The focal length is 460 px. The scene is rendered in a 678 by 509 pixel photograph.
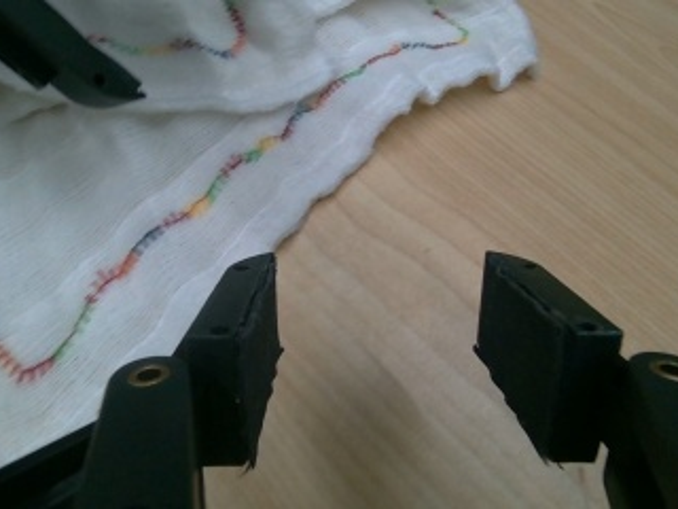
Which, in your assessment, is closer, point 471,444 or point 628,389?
point 628,389

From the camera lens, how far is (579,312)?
0.236 ft

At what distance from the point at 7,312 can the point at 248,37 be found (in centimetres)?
12.4

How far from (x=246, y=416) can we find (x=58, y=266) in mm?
97

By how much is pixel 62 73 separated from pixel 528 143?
0.519 feet

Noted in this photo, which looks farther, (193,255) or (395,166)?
(395,166)

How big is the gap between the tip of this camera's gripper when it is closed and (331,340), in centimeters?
3.1

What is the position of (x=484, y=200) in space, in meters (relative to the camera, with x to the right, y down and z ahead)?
(0.052, -0.019, 0.165)

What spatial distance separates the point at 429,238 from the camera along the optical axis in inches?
6.08

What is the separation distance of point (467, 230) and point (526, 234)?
2.1 cm

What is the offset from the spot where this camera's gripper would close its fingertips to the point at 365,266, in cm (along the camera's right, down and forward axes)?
(-0.1, -0.3, 3.5)

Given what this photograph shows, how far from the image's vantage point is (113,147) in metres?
0.154

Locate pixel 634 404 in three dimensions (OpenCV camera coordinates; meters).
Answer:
(0.040, 0.020, 0.062)

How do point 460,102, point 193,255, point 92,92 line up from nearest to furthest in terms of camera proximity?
point 92,92, point 193,255, point 460,102

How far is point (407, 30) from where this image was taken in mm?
199

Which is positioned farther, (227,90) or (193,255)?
(227,90)

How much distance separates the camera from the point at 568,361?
0.068 metres

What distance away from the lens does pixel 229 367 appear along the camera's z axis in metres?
0.068

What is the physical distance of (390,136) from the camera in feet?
0.573

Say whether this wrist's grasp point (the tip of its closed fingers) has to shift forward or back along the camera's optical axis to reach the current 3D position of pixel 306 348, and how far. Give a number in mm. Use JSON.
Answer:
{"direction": "forward", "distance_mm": 20}

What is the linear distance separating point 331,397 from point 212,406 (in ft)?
0.201

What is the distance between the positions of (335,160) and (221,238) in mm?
49

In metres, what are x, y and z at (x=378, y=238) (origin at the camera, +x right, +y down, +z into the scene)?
(0.013, -0.005, 0.152)

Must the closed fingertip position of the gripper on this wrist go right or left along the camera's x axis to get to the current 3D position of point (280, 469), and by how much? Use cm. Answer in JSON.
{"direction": "left", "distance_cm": 2.4}

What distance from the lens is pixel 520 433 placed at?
0.127m

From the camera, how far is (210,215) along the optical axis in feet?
0.482

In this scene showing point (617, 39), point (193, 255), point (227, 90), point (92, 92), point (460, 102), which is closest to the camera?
point (92, 92)
